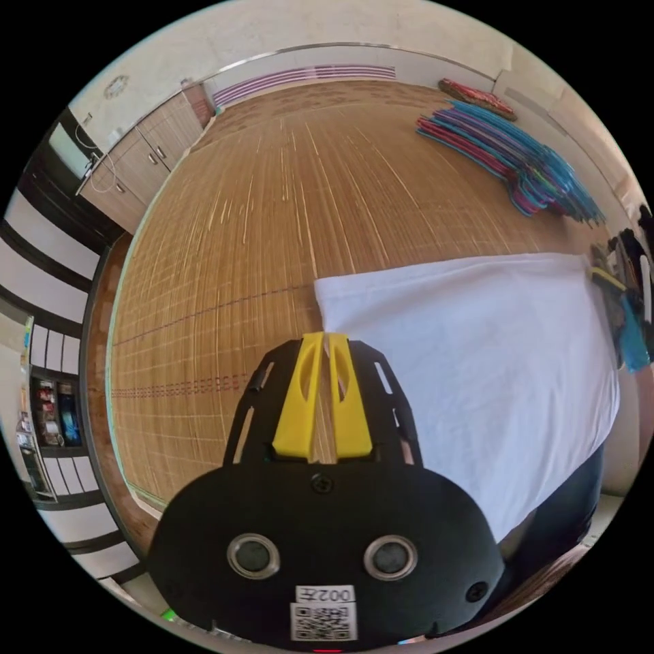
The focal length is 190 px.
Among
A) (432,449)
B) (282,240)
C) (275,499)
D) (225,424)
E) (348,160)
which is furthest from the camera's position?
(348,160)

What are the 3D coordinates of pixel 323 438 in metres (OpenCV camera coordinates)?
(-0.008, 0.112, 0.187)

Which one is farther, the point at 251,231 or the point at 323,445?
the point at 251,231

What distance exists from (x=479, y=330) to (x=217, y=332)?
12.83 inches

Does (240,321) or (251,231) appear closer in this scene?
(240,321)

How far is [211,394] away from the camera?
0.210 m

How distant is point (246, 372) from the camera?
8.34 inches

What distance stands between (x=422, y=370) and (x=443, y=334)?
0.047 m

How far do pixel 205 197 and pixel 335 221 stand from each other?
13.15 inches

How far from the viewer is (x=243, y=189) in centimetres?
30.6

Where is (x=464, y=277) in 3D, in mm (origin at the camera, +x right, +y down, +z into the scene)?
(174, -71, 208)

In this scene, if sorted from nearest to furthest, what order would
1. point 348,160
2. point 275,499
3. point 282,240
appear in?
point 275,499 → point 282,240 → point 348,160

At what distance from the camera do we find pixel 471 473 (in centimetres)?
14.5

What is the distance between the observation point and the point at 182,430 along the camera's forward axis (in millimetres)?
201

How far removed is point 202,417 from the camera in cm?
20.3

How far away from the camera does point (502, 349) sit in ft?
0.572

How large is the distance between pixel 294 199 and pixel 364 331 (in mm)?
253

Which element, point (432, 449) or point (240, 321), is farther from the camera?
point (240, 321)

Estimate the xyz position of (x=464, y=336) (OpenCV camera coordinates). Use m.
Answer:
(0.151, 0.005, 0.186)

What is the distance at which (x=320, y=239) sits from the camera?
0.818 ft

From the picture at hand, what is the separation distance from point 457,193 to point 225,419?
1.690ft

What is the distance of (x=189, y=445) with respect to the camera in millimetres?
195

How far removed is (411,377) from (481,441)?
0.377 feet
